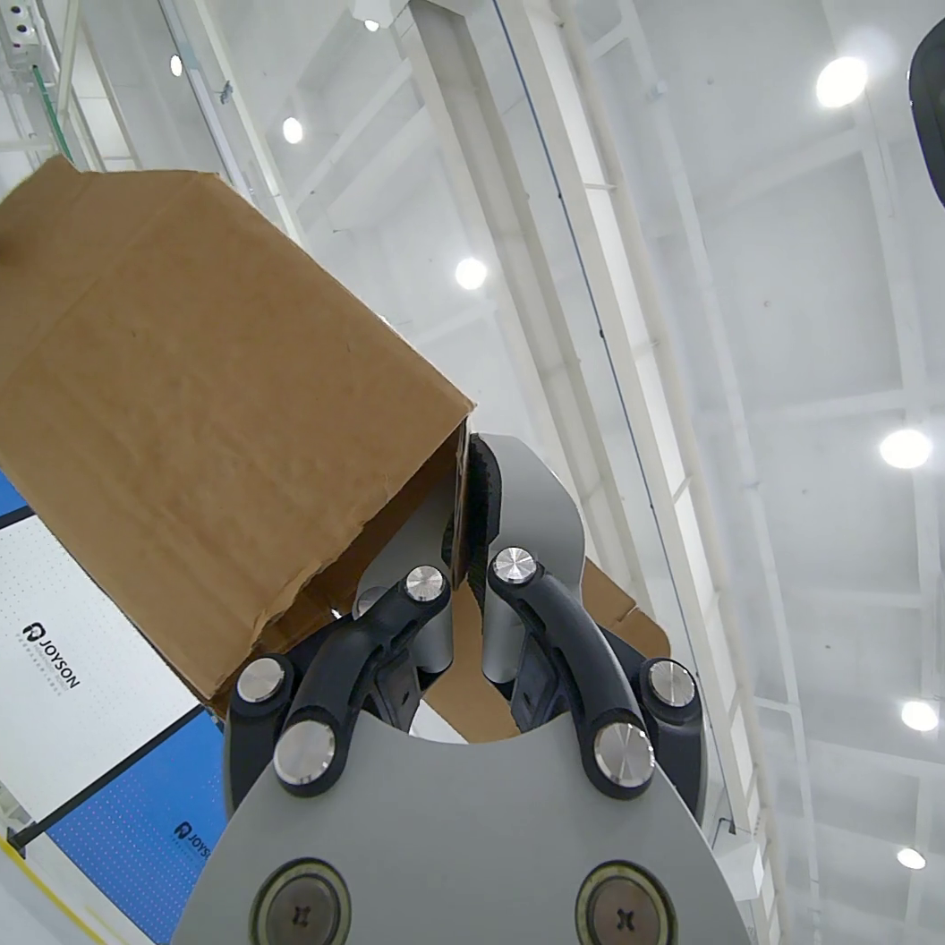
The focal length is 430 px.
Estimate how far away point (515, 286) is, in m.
3.727
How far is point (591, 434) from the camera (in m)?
4.234
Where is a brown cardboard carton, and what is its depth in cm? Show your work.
Location: (216, 428)
Opposite edges: (55, 534), (311, 259)
Span in pixels = √((311 - 55)² + (534 - 259)²) = 376 px
True span ≈ 7.8 cm
Distance = focal length × true span / span in pixels = 430 × 7.8 / 376 = 8.9 cm
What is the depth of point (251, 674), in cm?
7.0
